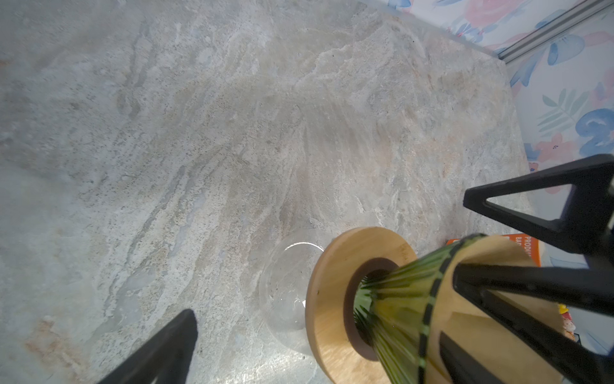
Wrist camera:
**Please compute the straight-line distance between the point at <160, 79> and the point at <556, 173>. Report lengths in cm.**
34.2 cm

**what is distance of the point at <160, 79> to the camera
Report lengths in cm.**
21.8 cm

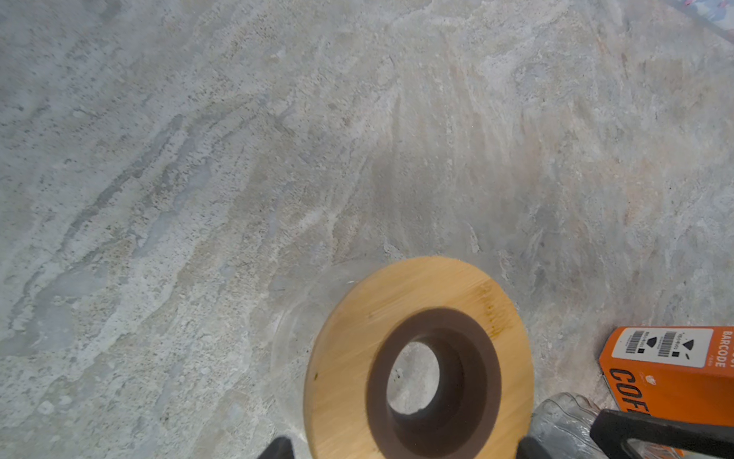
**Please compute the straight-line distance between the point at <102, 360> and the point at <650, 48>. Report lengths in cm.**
61.9 cm

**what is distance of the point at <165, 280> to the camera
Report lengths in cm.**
22.0 cm

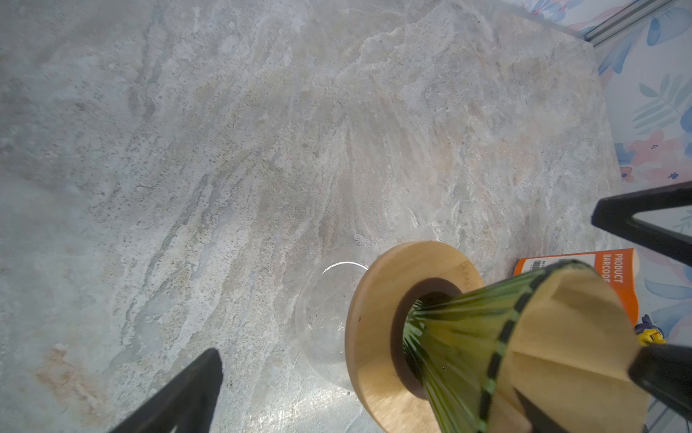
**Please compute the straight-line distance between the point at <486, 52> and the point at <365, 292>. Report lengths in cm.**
45.4 cm

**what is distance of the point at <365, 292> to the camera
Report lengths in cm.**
12.3 cm

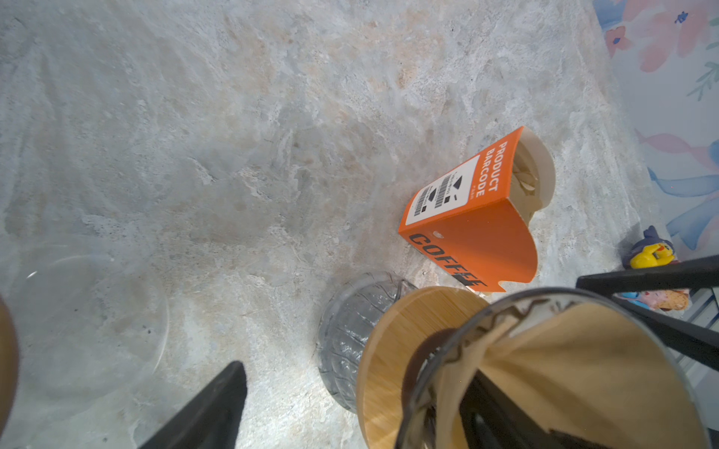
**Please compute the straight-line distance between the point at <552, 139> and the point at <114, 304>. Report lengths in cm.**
49.4 cm

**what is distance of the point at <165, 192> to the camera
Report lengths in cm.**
19.8 cm

